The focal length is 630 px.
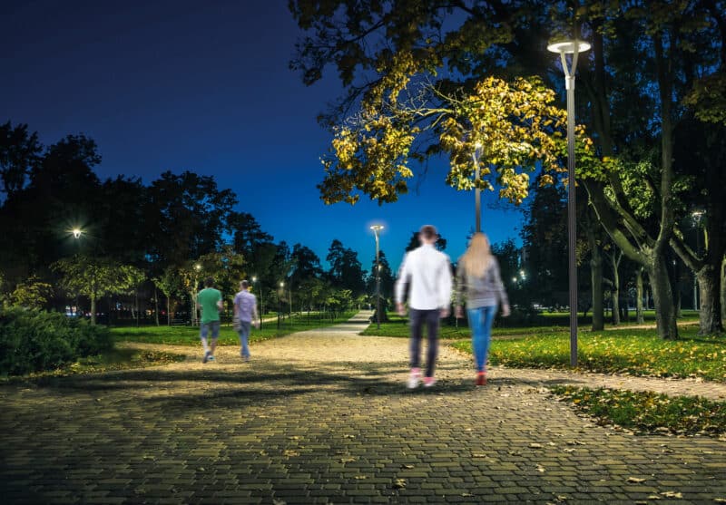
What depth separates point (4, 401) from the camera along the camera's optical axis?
9.78 m

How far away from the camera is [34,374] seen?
1348 centimetres

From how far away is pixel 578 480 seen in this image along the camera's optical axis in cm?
539

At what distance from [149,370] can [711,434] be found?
37.6 ft

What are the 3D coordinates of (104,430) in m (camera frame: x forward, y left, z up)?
(7.54, 3.07, -2.12)

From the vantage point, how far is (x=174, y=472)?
18.6ft

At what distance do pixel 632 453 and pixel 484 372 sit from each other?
186 cm

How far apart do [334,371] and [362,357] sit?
12.6 ft

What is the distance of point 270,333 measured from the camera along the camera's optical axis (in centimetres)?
3375

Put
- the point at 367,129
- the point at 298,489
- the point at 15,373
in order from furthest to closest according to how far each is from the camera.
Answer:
the point at 15,373 → the point at 367,129 → the point at 298,489

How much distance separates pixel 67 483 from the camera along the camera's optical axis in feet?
17.4

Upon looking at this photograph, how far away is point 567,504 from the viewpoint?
474 centimetres

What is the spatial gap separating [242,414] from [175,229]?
1141 inches

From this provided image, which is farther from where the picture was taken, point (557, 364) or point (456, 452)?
point (557, 364)

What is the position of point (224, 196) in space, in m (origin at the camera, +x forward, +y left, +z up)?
(62.38, 13.61, 5.53)

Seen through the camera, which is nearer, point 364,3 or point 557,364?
point 364,3

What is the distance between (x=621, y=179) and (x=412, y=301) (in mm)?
17409

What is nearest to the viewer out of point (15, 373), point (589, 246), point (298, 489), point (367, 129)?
point (298, 489)

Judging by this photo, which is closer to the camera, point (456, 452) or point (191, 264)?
point (456, 452)

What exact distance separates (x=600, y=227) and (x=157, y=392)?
25.2m

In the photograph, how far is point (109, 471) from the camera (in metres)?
5.69

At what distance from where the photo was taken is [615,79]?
68.2 feet

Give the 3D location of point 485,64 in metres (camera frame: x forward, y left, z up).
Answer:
(17.39, -3.37, 5.15)
